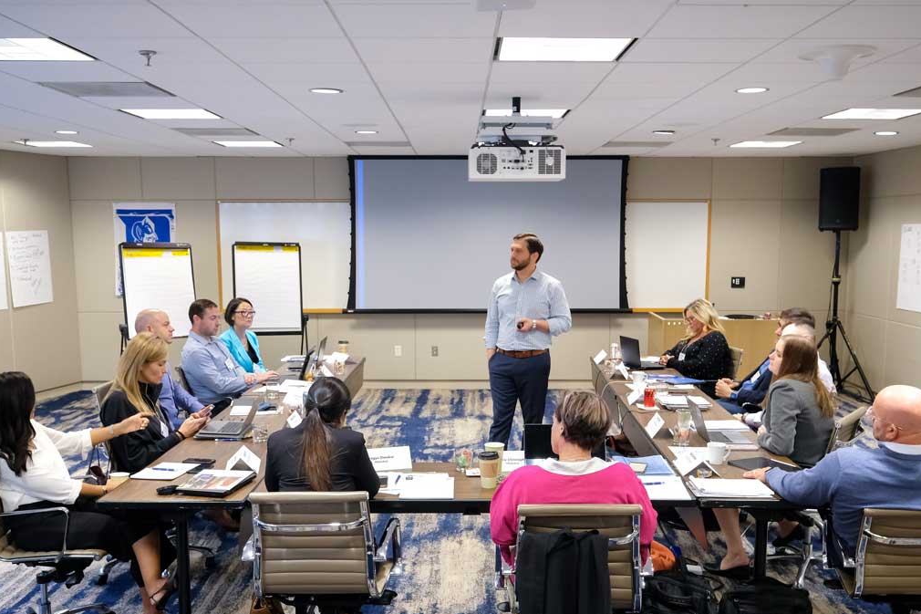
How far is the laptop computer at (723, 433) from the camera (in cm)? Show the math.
Opposite edges: (687, 406), (752, 443)
Real span ~ 38.3 cm
Apparent span = sqrt((752 - 687)**2 + (443 - 406)**2) = 75 px
Focal length ~ 850 px
Depth = focal length * real span / apparent span = 850 * 38.3 / 75 = 434.1 cm
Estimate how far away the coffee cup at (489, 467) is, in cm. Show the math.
Opposite edges: (489, 450), (489, 488)
Real span ~ 16.2 cm
Apparent span = 488 - 450 = 38 px
Depth = focal length * real span / apparent span = 850 * 16.2 / 38 = 362.4 cm
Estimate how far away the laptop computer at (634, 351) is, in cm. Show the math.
Opposite edges: (620, 336), (658, 368)
Real span ~ 40.2 cm
Apparent span = sqrt((658 - 620)**2 + (368 - 336)**2) = 50 px
Depth = focal length * real span / apparent span = 850 * 40.2 / 50 = 683.4 cm
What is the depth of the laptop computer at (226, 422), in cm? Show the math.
Opposite edges: (195, 437), (257, 400)
Real span ~ 38.6 cm
Apparent span = sqrt((257 - 195)**2 + (437 - 400)**2) = 72 px
Depth = focal length * real span / apparent span = 850 * 38.6 / 72 = 455.7 cm
